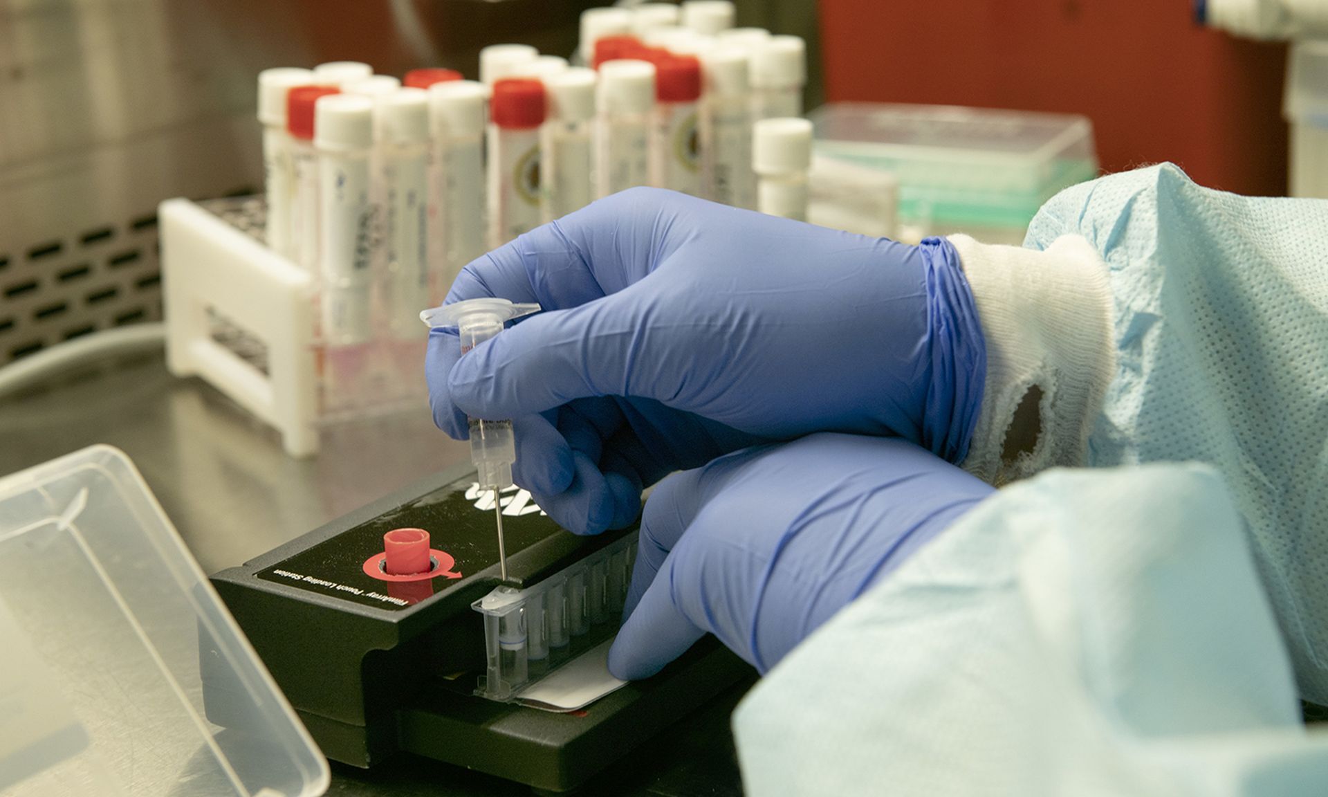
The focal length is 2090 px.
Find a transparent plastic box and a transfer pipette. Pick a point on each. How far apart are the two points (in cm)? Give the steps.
Transparent plastic box: at (962, 161), depth ≈ 90.9 cm
Transfer pipette: at (486, 432), depth ≈ 60.4 cm
Offset in the image plane ≈ 21.3 cm
Depth offset = 90.9 − 60.4 = 30.5 cm
Distance = √(offset in the image plane² + depth offset²) = √(21.3² + 30.5²) = 37.2 cm
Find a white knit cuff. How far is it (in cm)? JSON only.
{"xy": [1037, 352], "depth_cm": 58.6}
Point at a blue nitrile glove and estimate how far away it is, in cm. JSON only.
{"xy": [704, 344], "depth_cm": 57.9}
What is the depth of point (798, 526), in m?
0.545
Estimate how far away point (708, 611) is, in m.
0.558
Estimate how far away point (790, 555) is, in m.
0.540
